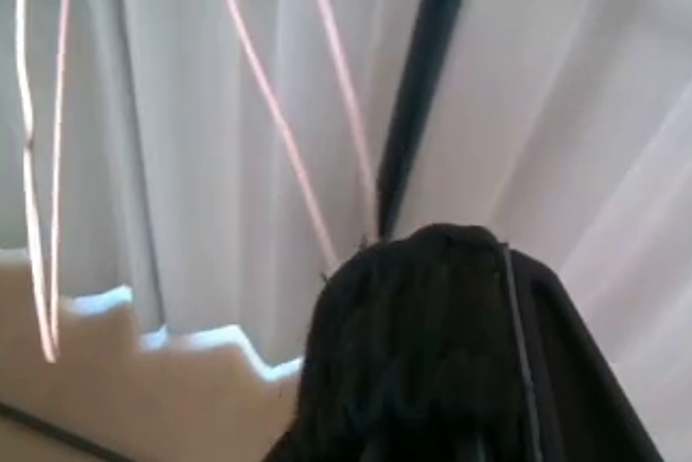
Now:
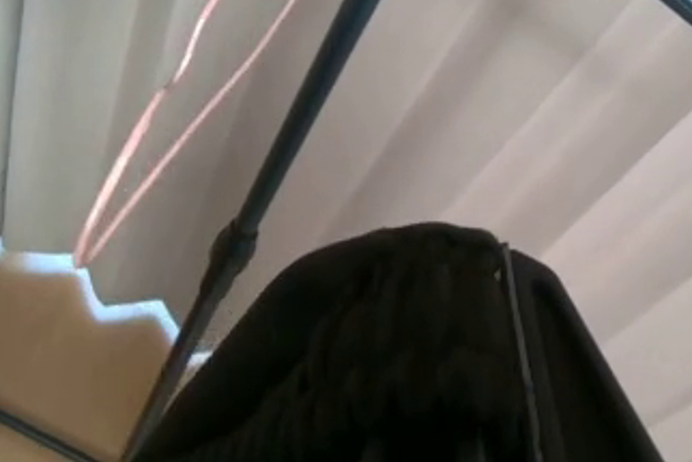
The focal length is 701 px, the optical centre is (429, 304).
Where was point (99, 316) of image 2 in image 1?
[268, 378]
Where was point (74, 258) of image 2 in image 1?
[232, 329]
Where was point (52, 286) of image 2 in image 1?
[218, 358]
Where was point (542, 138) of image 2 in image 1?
[679, 135]
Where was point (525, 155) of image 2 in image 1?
[662, 158]
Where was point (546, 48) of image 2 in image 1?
[666, 36]
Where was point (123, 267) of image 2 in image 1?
[275, 331]
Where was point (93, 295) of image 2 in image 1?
[257, 358]
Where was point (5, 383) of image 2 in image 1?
[188, 457]
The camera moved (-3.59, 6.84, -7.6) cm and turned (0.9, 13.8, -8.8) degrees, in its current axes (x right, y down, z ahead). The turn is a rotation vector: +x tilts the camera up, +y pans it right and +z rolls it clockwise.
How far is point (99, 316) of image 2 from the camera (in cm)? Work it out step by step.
Same point in image 1: (268, 378)
Lens distortion: small
Corrected for the turn = (268, 378) rotated by (-0.9, -13.8, 8.8) degrees = (64, 355)
Shift in y = 355 - 316 = 39 px
Pixels from centre = 355 - 304 = 51 px
Depth = (focal length · move down - pixels from centre · move ahead) / shift = (701 · 6.84 - 51 · (-7.6)) / 39 = (4794.84 - (-387.6)) / 39 = 5182.44 / 39 = 132.9 cm
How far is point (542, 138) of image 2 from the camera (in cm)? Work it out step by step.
Same point in image 1: (679, 135)
Lens distortion: small
Corrected for the turn = (679, 135) rotated by (-0.9, -13.8, 8.8) degrees = (521, 181)
Shift in y = 181 - 138 = 43 px
Pixels from centre = 181 - 304 = -123 px
Depth = (focal length · move down - pixels from centre · move ahead) / shift = (701 · 6.84 - (-123) · (-7.6)) / 43 = (4794.84 - 934.8) / 43 = 3860.04 / 43 = 89.8 cm
